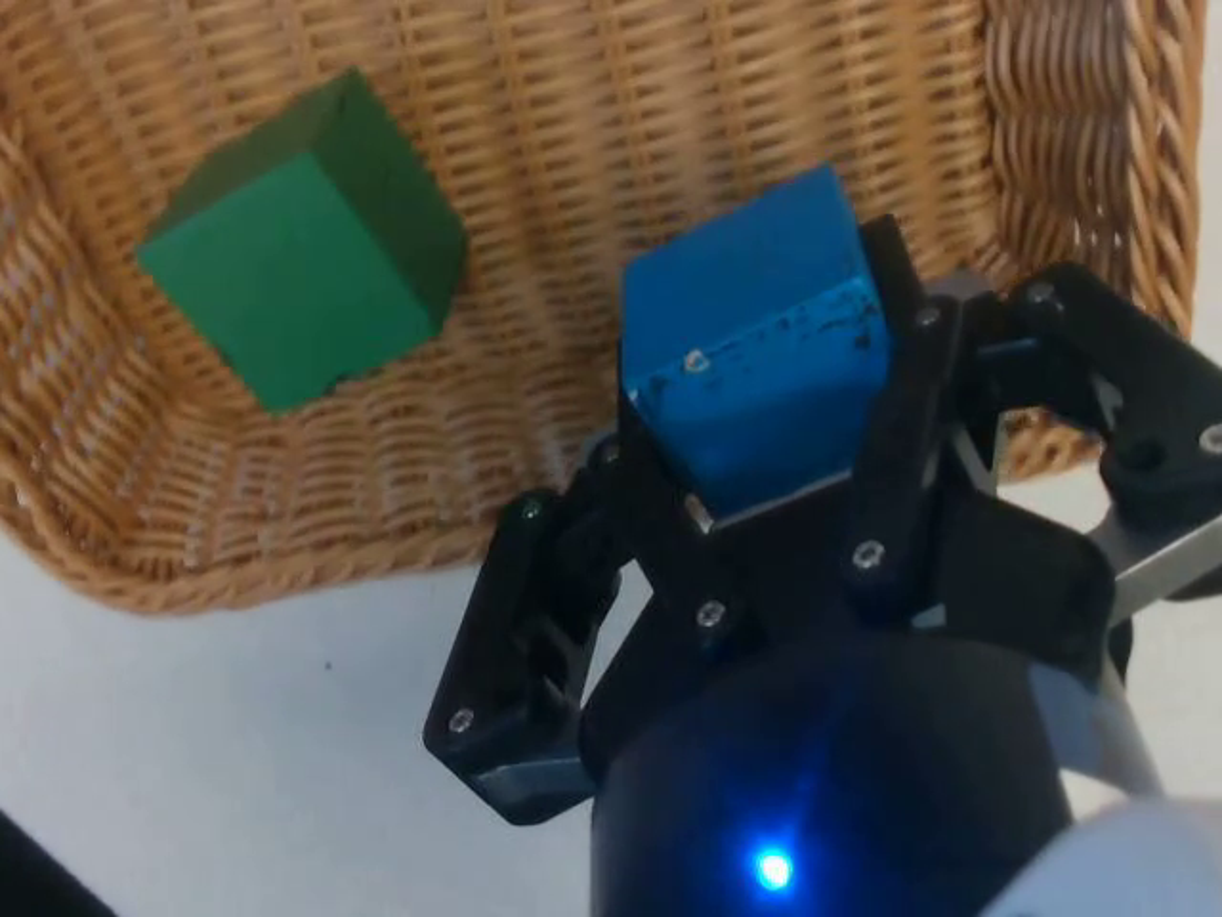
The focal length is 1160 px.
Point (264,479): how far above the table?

It's 35 mm up.

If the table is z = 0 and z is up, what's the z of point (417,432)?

It's 30 mm up.

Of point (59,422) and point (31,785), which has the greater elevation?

It's point (59,422).

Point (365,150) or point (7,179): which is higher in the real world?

Point (365,150) is higher.

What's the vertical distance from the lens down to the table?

The camera is at 294 mm.

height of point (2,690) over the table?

It's 0 mm up.

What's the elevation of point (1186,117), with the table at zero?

It's 60 mm up.

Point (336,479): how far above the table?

It's 41 mm up.

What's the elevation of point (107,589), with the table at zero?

It's 68 mm up.

